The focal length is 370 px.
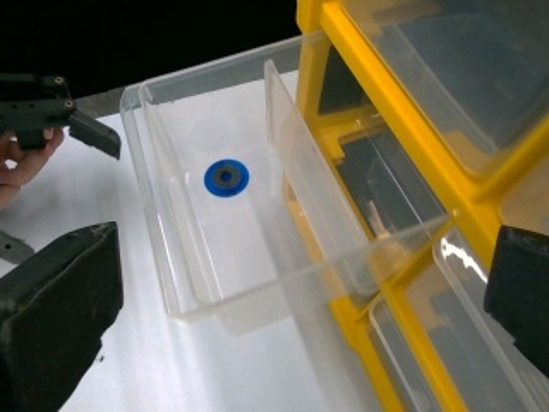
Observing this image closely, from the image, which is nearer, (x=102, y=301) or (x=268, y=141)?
(x=102, y=301)

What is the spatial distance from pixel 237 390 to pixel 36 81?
276mm

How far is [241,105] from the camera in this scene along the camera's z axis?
22.0 centimetres

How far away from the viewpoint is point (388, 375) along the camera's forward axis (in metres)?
0.280

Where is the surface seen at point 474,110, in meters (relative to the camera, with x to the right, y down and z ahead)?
(0.067, -0.032, 0.127)

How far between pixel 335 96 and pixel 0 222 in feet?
1.111

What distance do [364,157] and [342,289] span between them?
0.110m

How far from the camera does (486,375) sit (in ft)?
0.541

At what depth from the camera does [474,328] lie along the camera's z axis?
0.161 m

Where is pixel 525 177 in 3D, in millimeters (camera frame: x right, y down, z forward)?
(78, -9, 117)

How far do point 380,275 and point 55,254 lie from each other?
0.161 m

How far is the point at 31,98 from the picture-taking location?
0.257m

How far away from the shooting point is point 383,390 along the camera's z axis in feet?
0.915

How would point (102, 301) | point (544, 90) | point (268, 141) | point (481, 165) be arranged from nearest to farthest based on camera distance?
1. point (102, 301)
2. point (544, 90)
3. point (481, 165)
4. point (268, 141)

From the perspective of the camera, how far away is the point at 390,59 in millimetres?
159

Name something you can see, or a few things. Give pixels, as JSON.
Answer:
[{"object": "small blue ring-shaped washer", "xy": [225, 179]}, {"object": "clear plastic drawer", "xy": [220, 232]}]

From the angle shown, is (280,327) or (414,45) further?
(280,327)

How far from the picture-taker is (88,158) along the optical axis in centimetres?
39.6
